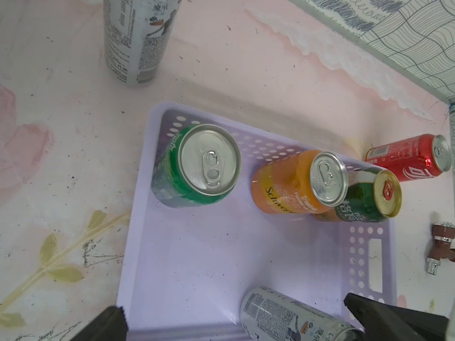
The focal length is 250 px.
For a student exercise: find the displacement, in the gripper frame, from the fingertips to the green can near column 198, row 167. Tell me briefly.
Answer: 0.036 meters left, 0.006 meters up and 0.117 meters forward, gripper frame.
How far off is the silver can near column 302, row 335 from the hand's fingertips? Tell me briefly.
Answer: Roughly 0.153 meters.
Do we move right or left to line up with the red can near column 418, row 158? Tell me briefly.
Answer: Going by the photo, right.
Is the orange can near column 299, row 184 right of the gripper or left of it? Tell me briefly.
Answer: Looks like right.
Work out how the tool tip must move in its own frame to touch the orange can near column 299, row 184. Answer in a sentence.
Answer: In the gripper's own frame, the offset from the fingertips to the orange can near column 299, row 184 is 0.056 meters right, 0.032 meters down and 0.162 meters forward.
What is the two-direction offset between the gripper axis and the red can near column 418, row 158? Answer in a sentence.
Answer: To line the gripper up with the red can near column 418, row 158 in its own frame, it should move 0.265 meters right and 0.059 meters down.
